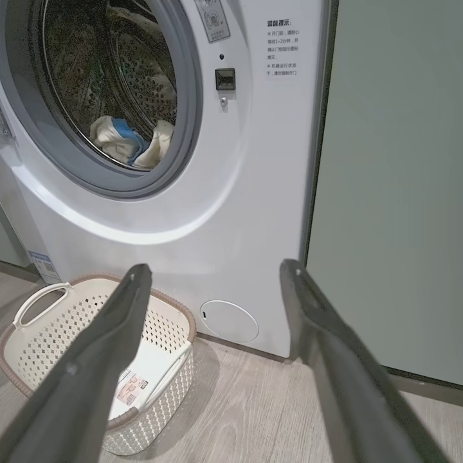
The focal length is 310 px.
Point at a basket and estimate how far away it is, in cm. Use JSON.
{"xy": [33, 343], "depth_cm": 53.2}
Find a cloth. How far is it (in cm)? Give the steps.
Location: (113, 136)
Edges: (97, 120), (134, 157)
Apparent size = sqrt((134 - 97)^2 + (157 - 120)^2) = 52 px
True size: about 8.8 cm
Depth = focal length * true size / apparent size = 310 * 8.8 / 52 = 52.5 cm
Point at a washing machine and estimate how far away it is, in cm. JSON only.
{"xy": [128, 110], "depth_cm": 51.7}
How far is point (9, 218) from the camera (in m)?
0.65
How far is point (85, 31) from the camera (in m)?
0.46
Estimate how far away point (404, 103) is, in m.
0.28
